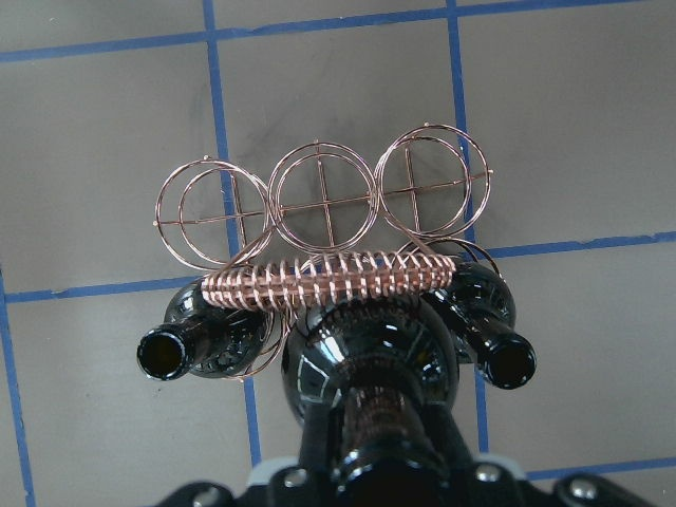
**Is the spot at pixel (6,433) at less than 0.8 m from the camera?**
Yes

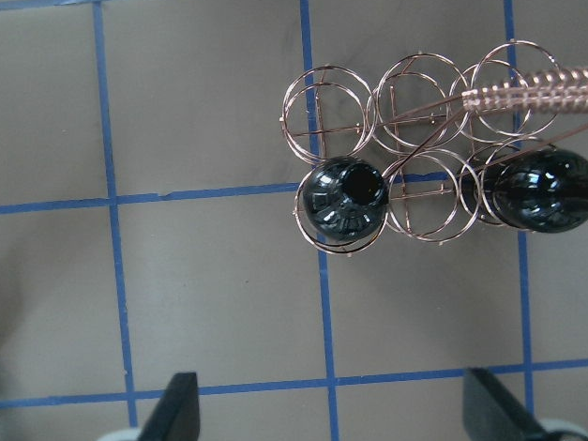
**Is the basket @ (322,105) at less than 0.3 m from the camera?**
No

